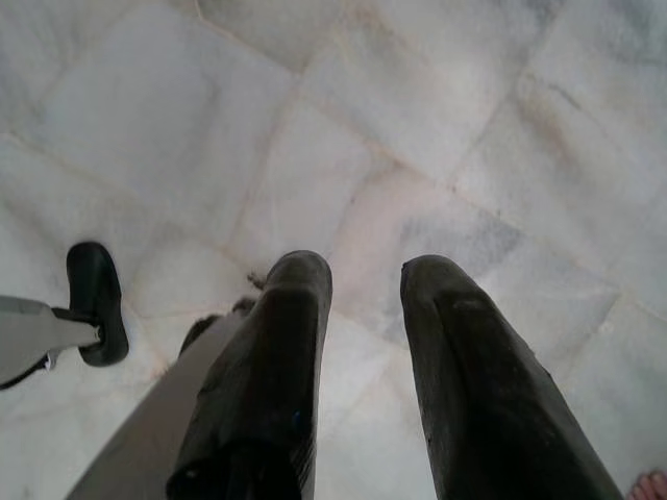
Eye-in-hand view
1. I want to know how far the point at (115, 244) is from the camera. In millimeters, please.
659 mm
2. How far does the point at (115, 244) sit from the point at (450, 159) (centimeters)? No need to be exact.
54 cm
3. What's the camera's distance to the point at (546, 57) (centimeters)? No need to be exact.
63 cm
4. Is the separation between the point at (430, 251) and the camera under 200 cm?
yes
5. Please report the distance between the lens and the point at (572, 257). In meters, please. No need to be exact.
0.67 m
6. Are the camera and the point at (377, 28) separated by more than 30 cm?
yes
